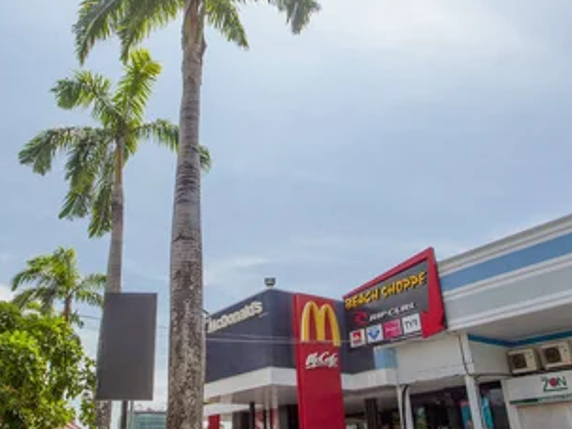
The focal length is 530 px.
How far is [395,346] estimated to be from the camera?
19.3 metres

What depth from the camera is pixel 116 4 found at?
11.0 m

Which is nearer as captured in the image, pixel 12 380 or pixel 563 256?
pixel 12 380

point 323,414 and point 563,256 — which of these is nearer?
point 563,256

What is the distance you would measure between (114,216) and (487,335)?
490 inches

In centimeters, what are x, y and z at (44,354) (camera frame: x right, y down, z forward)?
(-414, 238, 861)

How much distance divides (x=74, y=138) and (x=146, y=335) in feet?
33.4

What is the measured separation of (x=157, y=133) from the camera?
16337mm

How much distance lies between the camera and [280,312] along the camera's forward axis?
20.5 metres

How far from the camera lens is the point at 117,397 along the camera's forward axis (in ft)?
25.1

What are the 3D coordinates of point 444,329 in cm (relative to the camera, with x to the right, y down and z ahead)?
(490, 364, 1702)

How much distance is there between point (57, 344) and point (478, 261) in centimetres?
1267

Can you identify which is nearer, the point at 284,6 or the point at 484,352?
the point at 284,6

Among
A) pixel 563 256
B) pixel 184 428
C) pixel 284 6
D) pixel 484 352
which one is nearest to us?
pixel 184 428

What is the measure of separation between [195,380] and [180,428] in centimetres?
61

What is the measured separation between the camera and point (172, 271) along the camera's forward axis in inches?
294

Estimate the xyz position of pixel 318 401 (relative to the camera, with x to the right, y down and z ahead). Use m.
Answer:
(1.04, 6.47, 18.23)

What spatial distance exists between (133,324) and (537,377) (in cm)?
1413

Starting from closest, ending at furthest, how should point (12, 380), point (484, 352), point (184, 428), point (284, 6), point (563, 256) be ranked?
point (184, 428) < point (12, 380) < point (284, 6) < point (563, 256) < point (484, 352)

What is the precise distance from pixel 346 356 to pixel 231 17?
13594mm

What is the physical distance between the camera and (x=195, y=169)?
823 cm

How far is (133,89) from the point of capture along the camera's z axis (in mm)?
15725

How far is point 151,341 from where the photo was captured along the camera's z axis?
8022 millimetres
